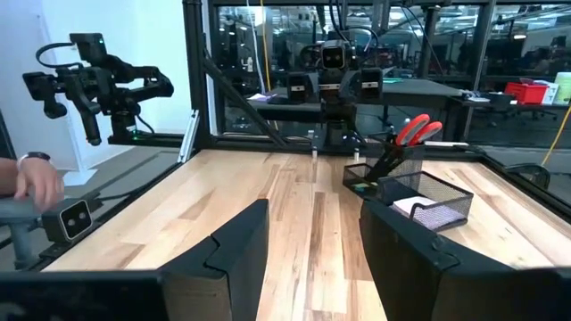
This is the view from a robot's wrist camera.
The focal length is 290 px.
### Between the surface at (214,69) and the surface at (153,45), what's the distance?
2.455m

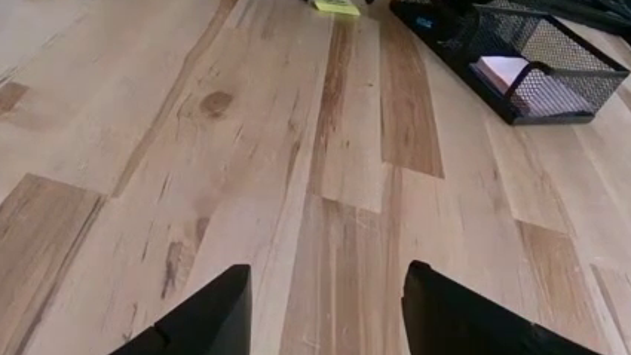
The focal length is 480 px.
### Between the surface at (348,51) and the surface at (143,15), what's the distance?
0.167m

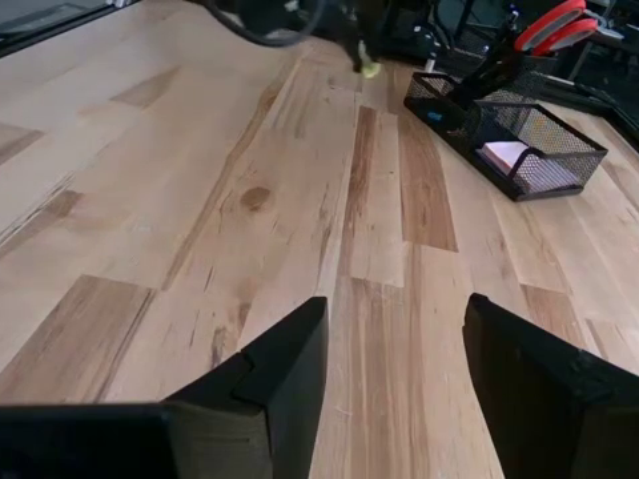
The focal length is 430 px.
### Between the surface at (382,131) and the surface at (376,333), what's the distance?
0.269m

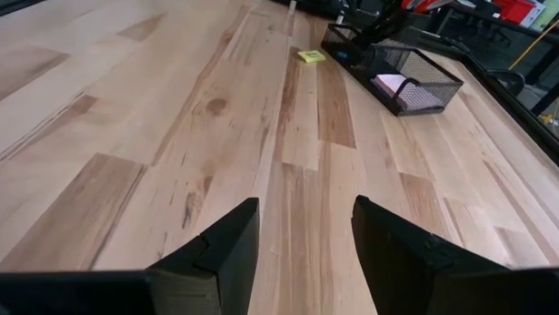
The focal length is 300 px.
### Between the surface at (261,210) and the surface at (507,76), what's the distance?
0.645m

